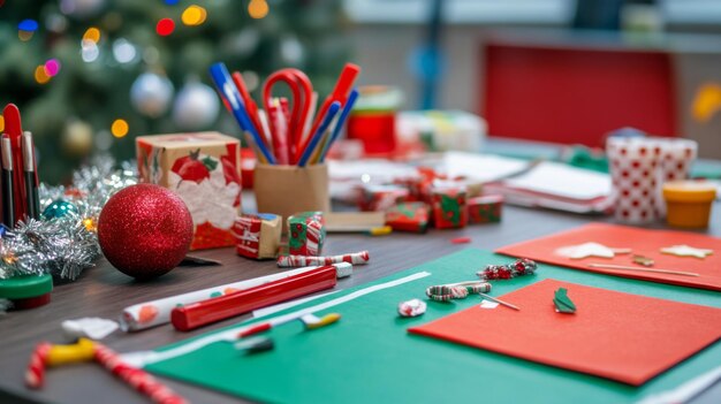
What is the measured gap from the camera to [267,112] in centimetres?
134

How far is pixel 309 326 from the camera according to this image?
0.89 metres

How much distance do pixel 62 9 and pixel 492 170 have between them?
1.48 meters

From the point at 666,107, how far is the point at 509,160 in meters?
1.43

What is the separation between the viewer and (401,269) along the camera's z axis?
1.13m

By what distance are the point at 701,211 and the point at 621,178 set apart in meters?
0.13

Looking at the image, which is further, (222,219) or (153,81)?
(153,81)

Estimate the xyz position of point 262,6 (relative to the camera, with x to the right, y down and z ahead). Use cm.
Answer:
(-34, -68, 316)

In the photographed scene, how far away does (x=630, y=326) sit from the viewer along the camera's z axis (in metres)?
0.91

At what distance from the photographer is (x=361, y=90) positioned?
6.38 feet

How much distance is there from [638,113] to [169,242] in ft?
8.10

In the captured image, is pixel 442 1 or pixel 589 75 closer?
pixel 589 75

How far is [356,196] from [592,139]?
2.02 meters

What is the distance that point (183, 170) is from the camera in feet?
3.93

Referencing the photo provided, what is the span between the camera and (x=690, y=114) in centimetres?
296

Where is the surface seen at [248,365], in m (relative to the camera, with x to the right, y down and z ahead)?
(-0.10, 0.14, 0.79)

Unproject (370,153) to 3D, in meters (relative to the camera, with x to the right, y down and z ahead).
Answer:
(0.02, -0.10, 1.94)

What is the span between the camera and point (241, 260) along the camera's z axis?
1.17 m

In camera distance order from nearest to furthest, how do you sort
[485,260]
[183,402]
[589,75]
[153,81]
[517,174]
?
[183,402], [485,260], [517,174], [153,81], [589,75]

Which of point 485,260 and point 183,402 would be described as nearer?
point 183,402

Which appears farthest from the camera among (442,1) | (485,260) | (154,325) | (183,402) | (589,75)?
(442,1)

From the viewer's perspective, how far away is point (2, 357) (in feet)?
2.65

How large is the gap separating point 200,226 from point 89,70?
1.55 meters
